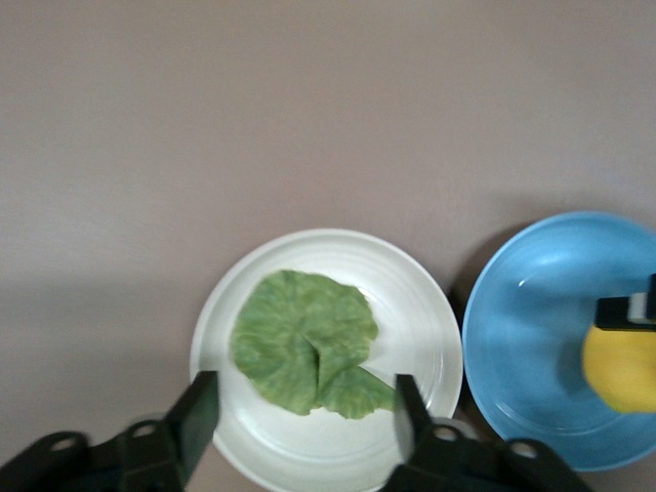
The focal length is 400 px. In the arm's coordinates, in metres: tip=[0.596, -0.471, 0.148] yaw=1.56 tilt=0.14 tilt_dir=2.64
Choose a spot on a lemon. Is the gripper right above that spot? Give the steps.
Lemon: pixel (620, 356)
Going straight down, the gripper lands at: (306, 340)
Error right in the image: about 0.206 m
Error up in the image: about -0.008 m
Image right, in the arm's axes = (cos(yaw), sin(yaw)) = (cos(1.56), sin(1.56)) = (0.011, 1.000)
Image up, in the arm's axes = (-sin(yaw), cos(yaw)) = (-1.000, 0.011)
Move = error right * image right + error up * image up = 0.206 * (0.011, 1.000) + (-0.008) * (-1.000, 0.011) = (0.010, 0.206) m
Goal = tip + move = (0.596, -0.471) + (0.010, 0.206) = (0.606, -0.265) m
Distance to move = sqrt(0.010^2 + 0.206^2) = 0.206 m
Lined up (within 0.02 m)? 0.206 >= 0.02, so no
